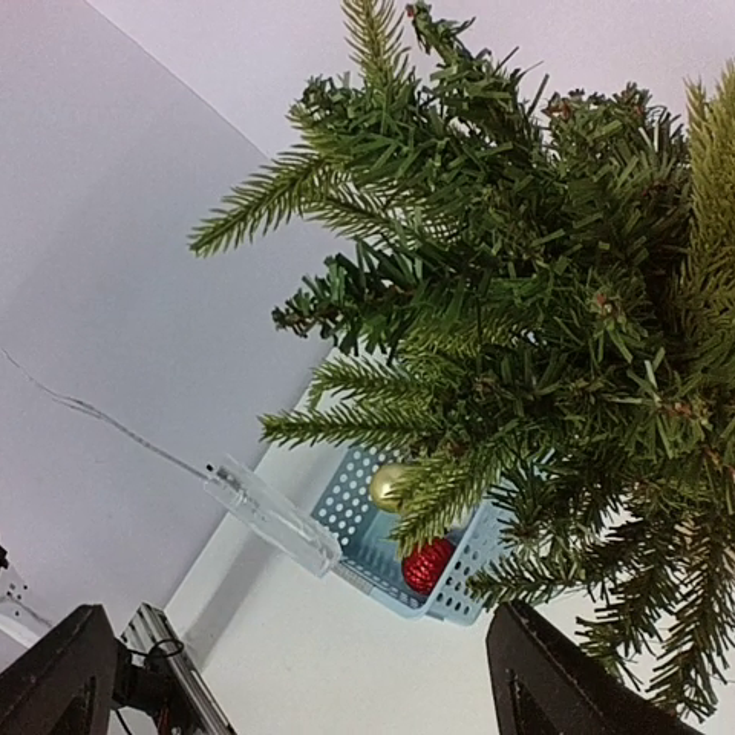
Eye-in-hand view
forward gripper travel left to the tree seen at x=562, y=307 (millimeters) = 63
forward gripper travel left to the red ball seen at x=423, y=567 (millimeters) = 257
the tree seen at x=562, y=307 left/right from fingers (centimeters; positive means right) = +7.1
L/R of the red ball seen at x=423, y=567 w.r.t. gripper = right
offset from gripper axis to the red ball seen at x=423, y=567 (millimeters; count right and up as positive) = +111, -270
